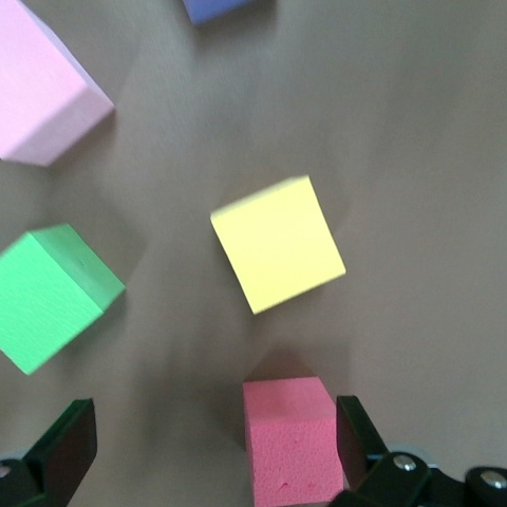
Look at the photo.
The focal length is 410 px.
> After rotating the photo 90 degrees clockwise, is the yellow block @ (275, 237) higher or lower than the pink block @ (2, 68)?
Lower
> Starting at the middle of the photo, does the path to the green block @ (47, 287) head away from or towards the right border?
Away from
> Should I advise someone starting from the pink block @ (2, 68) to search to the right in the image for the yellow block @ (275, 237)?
Yes
